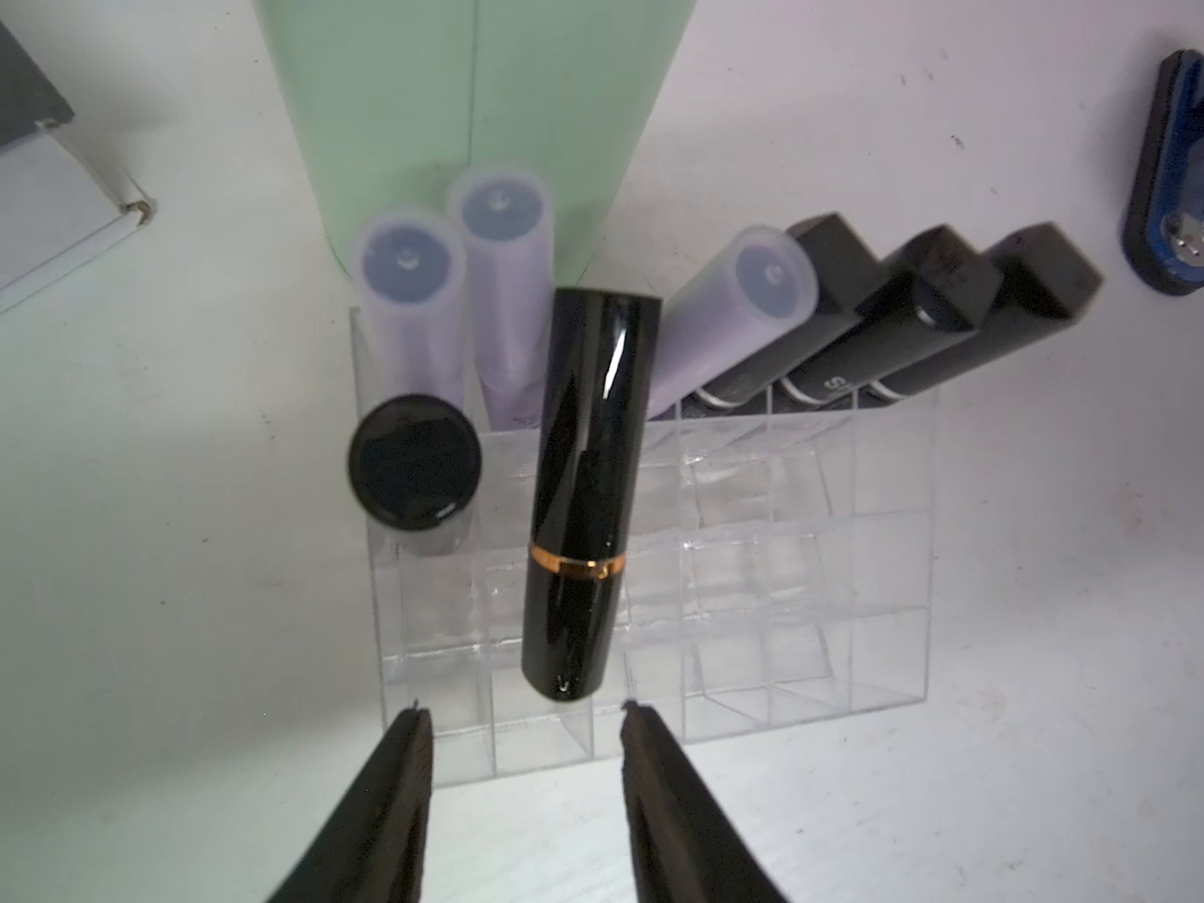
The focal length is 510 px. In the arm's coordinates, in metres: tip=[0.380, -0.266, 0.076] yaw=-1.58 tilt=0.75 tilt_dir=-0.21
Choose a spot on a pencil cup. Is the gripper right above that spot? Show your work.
Pencil cup: at (481, 118)
Where the gripper would land: (493, 676)
Error right in the image ≈ -0.014 m
Error up in the image ≈ 0.099 m
Image right, in the arm's axes = (cos(yaw), sin(yaw)) = (cos(-1.58), sin(-1.58)) = (-0.009, -1.000)
Image up, in the arm's axes = (-sin(yaw), cos(yaw)) = (1.000, -0.009)
Move = error right × image right + error up × image up = -0.014 × (-0.009, -1.000) + 0.099 × (1.000, -0.009) = (0.099, 0.013) m
Goal = tip + move = (0.380, -0.266) + (0.099, 0.013) = (0.479, -0.253) m
Length of the move = √(0.099² + 0.013²) = 0.100 m
Lined up (within 0.02 m)? 0.100 ≥ 0.02, so no
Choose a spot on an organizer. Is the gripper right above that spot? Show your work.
Organizer: at (834, 671)
Where the gripper would land: (493, 676)
Error right in the image ≈ 0.118 m
Error up in the image ≈ -0.002 m
Image right, in the arm's axes = (cos(yaw), sin(yaw)) = (cos(-1.58), sin(-1.58)) = (-0.009, -1.000)
Image up, in the arm's axes = (-sin(yaw), cos(yaw)) = (1.000, -0.009)
Move = error right × image right + error up × image up = 0.118 × (-0.009, -1.000) + (-0.002) × (1.000, -0.009) = (-0.003, -0.118) m
Goal = tip + move = (0.380, -0.266) + (-0.003, -0.118) = (0.377, -0.384) m
Length of the move = √((-0.003)² + (-0.118)²) = 0.118 m
Lined up (within 0.02 m)? 0.118 ≥ 0.02, so no
